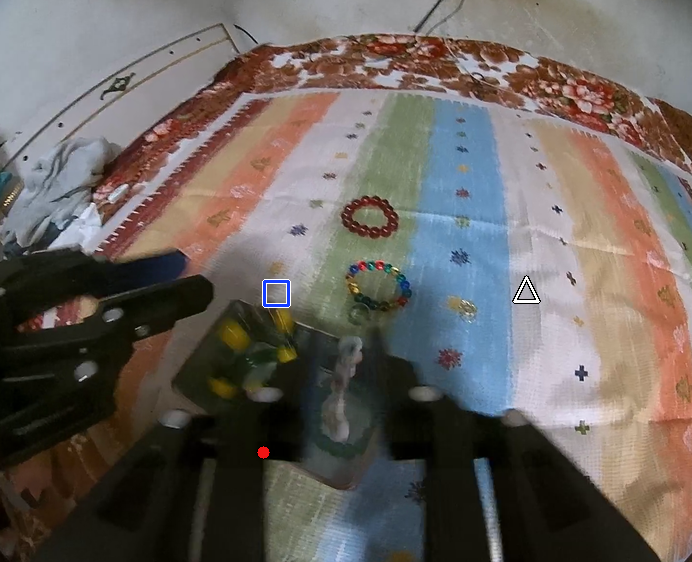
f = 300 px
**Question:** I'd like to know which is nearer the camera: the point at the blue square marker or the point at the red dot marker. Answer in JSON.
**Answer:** {"answer": "point at the red dot marker"}

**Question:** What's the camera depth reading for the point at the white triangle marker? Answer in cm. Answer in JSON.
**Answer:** {"answer_cm": 27.1}

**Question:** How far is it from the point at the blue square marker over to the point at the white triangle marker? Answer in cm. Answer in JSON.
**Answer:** {"answer_cm": 26.3}

